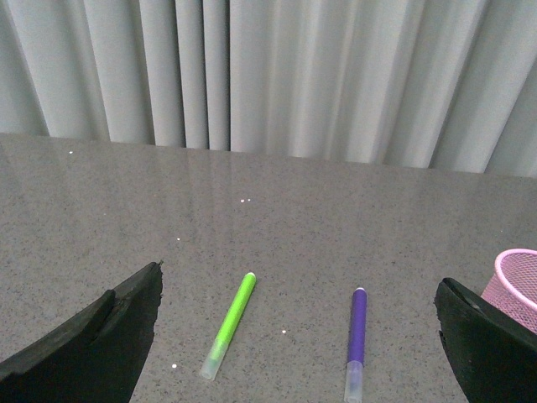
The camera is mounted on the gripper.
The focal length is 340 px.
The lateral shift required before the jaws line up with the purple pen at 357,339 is 81 millimeters right.
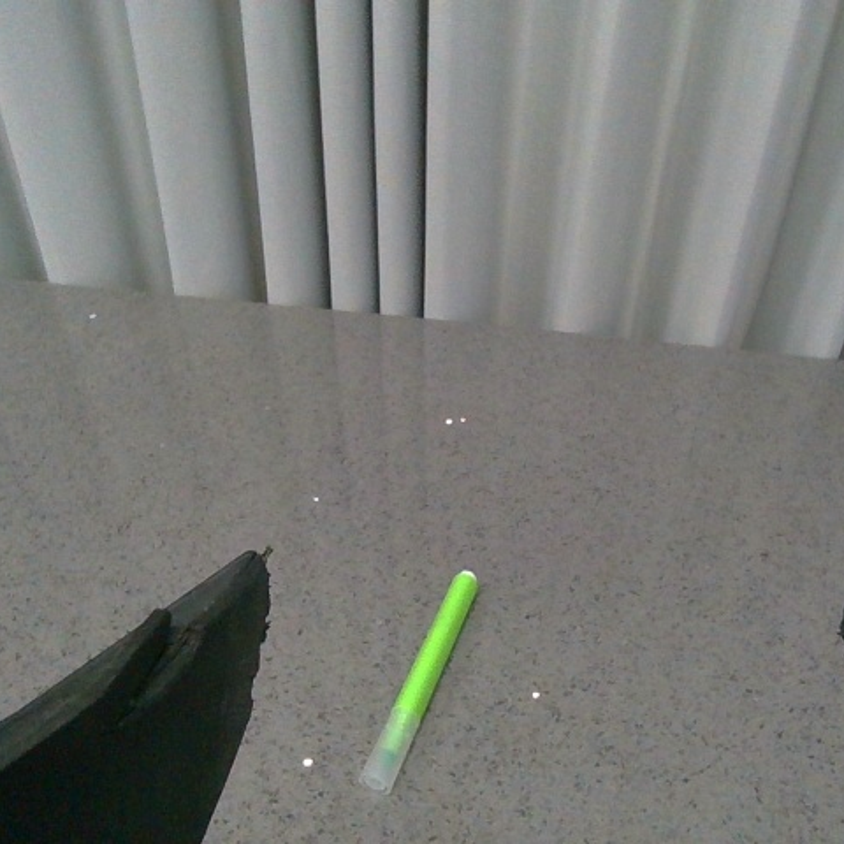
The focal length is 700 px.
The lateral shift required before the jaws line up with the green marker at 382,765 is 57 millimeters left.
